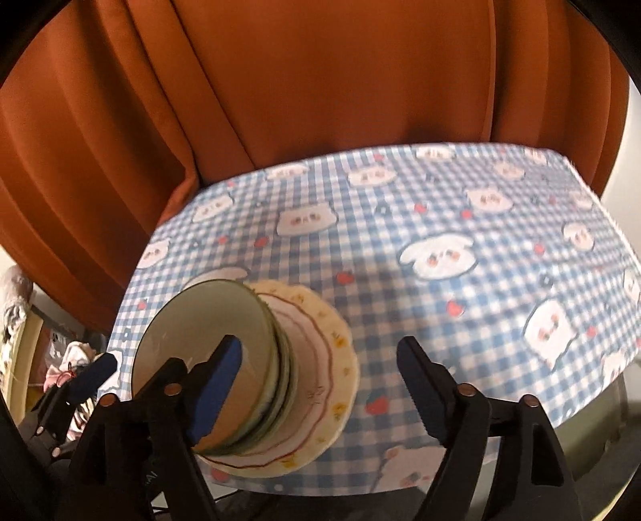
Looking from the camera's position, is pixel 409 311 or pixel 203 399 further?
pixel 409 311

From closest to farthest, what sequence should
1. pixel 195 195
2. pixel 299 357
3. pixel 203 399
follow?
pixel 203 399, pixel 299 357, pixel 195 195

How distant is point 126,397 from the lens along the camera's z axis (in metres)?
0.248

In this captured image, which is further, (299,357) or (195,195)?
(195,195)

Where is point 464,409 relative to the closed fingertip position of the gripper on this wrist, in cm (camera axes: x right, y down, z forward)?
(4.7, 0.8, -6.7)

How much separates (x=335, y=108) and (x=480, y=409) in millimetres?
525

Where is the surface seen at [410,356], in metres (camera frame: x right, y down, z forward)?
(0.040, 0.036, 0.099)

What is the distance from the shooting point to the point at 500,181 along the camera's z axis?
1.243ft

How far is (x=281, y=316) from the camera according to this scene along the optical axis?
241mm

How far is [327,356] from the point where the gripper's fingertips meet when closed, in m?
0.083

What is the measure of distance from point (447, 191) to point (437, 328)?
26.6 cm

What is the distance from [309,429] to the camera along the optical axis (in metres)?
0.169

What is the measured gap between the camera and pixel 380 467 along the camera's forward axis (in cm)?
17.4

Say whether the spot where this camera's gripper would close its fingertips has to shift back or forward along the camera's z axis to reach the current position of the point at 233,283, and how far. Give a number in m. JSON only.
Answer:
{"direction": "forward", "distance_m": 0.035}

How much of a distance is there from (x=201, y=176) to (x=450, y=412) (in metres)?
0.623

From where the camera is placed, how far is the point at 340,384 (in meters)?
0.193

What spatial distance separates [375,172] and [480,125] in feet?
1.037

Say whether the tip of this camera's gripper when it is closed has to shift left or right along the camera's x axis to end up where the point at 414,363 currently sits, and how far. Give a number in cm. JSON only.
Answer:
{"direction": "right", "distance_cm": 3.9}

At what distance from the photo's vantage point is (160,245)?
443 millimetres

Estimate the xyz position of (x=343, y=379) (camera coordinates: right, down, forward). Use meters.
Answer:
(0.021, 0.089, 0.196)

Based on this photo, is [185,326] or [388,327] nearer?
[185,326]

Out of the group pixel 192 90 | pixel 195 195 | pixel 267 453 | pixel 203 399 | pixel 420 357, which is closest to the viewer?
pixel 203 399

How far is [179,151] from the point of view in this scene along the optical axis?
407mm

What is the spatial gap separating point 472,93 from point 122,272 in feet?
3.620

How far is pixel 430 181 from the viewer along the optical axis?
40.3 cm

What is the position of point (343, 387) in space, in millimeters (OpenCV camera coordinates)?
(21, 94, 192)

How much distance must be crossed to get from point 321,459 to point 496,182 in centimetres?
54.1
